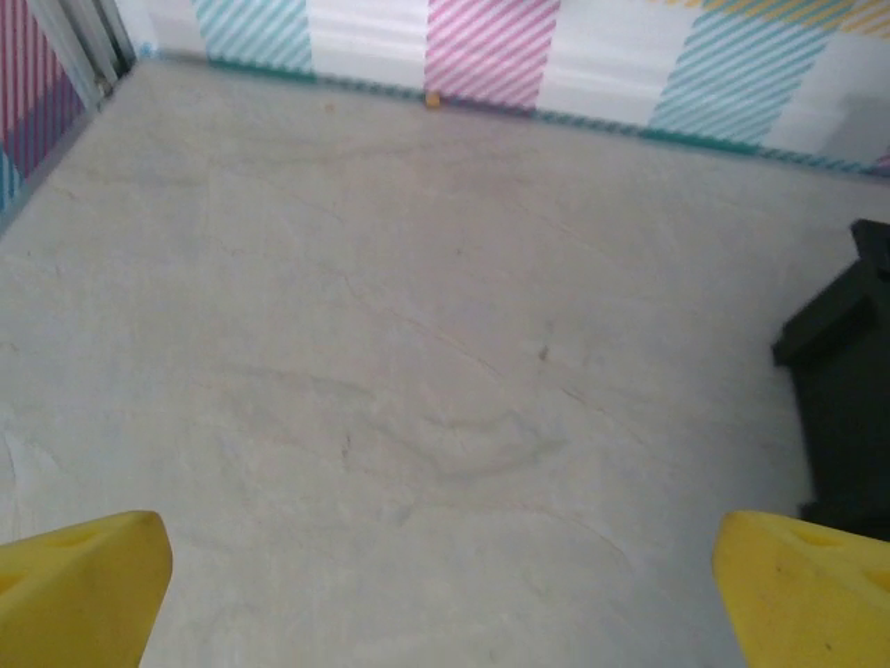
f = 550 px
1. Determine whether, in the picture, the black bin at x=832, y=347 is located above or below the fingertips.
above
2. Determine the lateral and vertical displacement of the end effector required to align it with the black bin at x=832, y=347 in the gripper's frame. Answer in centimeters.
19.5 cm right, 5.0 cm down
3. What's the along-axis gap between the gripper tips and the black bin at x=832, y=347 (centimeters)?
16.9 cm
